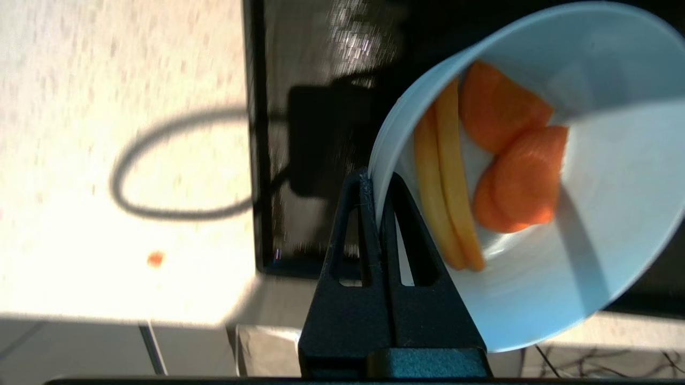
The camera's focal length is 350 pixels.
d(the spot at (33, 33), the scraps at (508, 160)) (cm):
25.2
d(the spot at (54, 197), the spot at (219, 195)) (cm):
11.2
d(the spot at (130, 151), the spot at (321, 187)) (cm):
11.7
d(the spot at (207, 54), the spot at (46, 232)) (cm):
17.4
the spot at (219, 195) or the scraps at (508, 160) in front:
scraps at (508, 160)
